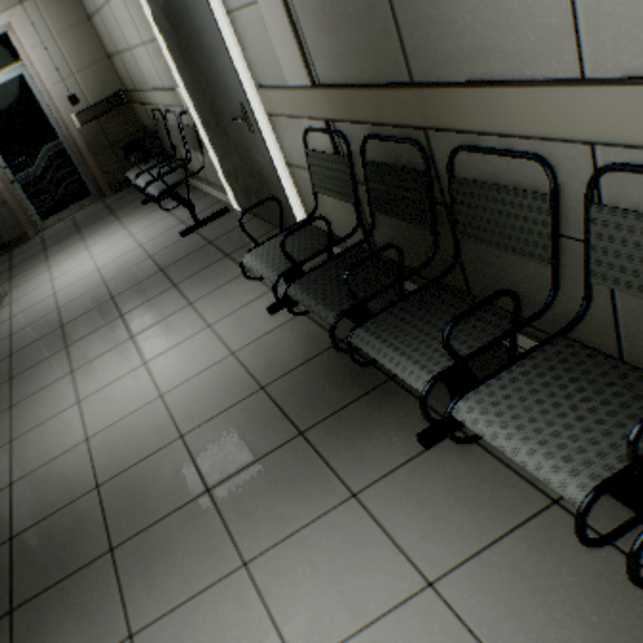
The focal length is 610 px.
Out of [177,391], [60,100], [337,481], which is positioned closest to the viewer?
[337,481]

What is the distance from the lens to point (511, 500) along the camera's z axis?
2173 mm

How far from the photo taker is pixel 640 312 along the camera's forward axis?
2105mm

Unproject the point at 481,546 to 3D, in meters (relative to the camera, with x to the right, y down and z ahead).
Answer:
(0.51, 0.74, 2.06)

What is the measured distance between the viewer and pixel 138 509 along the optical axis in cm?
274

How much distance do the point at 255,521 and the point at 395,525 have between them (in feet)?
1.92

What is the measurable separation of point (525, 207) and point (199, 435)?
1.85 meters

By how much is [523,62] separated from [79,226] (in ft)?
23.2

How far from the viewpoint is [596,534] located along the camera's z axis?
1977 mm

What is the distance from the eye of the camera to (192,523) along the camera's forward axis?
2.56 metres

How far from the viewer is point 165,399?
349 cm

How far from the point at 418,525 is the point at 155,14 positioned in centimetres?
450

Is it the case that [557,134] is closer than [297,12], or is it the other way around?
[557,134]

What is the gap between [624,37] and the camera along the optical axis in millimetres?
1656

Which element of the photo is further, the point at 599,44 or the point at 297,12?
the point at 297,12

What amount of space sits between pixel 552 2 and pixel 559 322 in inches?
45.4

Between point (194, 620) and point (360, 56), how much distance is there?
2373mm

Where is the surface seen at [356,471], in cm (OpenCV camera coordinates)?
(13, 62, 251)

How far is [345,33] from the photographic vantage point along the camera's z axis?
273cm

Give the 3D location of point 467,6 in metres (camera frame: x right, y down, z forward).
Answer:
(0.44, -0.97, 2.04)

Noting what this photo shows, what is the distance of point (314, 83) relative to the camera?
320 centimetres

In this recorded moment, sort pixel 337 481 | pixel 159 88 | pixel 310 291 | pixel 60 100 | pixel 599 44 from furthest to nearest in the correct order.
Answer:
pixel 60 100, pixel 159 88, pixel 310 291, pixel 337 481, pixel 599 44
